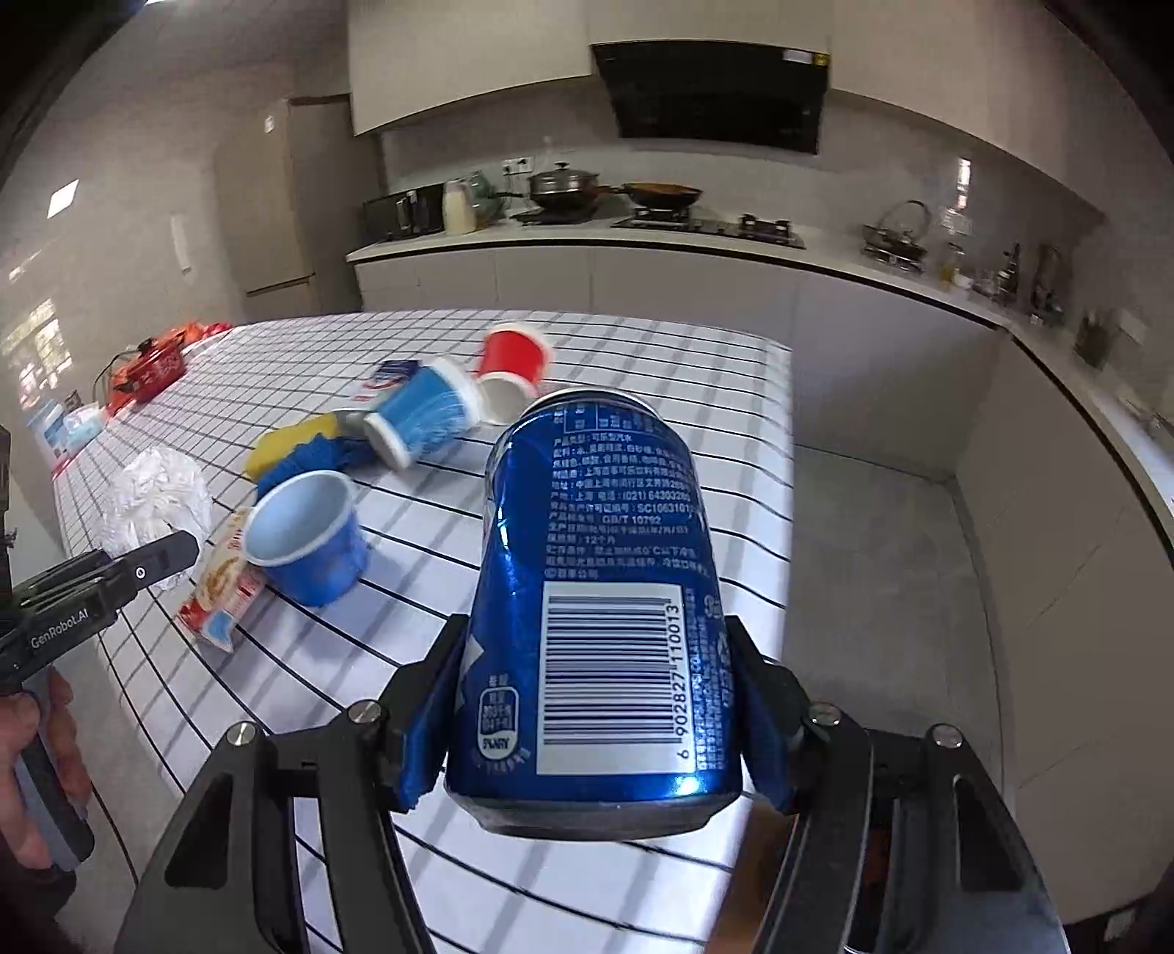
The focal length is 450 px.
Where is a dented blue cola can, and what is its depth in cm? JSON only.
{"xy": [593, 723], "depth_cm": 7.0}
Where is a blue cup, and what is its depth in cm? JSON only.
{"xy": [315, 508], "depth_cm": 26.0}
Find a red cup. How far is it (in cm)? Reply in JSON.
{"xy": [515, 352], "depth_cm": 36.4}
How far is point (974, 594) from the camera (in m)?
1.11
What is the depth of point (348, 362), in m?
0.52
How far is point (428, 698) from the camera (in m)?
0.08
